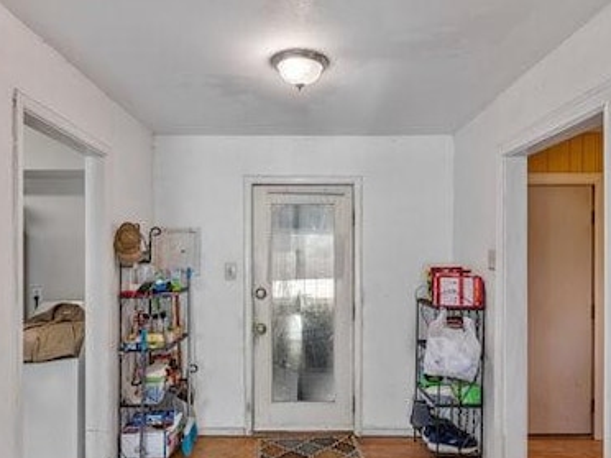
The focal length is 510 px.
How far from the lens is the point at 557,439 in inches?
151

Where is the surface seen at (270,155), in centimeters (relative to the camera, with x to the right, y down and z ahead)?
(-28, -56, 401)

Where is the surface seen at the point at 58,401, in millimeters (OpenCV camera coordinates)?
(-1497, 1047, 3004)

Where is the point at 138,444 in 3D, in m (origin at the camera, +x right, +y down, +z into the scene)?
(-1.01, 1.30, 2.99)

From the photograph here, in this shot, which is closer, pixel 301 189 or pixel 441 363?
pixel 441 363

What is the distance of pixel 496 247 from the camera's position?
311 cm

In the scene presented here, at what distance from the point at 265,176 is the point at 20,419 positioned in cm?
244

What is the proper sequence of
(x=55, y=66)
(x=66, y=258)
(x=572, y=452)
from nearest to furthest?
1. (x=55, y=66)
2. (x=572, y=452)
3. (x=66, y=258)

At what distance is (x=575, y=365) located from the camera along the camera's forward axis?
154 inches

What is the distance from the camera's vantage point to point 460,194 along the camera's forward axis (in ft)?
12.6

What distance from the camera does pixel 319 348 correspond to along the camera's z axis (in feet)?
13.2

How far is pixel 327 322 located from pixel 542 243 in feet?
5.77

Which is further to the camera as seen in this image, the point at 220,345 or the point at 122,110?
the point at 220,345

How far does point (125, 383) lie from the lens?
325 cm

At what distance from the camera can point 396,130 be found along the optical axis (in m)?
3.89

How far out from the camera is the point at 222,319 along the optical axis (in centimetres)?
394

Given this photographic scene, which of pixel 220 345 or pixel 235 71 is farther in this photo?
pixel 220 345

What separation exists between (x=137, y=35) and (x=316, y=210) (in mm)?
2112

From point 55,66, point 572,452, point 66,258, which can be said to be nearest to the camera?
point 55,66

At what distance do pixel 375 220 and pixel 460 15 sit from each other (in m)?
2.06

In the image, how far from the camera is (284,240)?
13.3ft

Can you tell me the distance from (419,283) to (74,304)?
8.54 ft

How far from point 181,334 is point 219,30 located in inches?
82.2
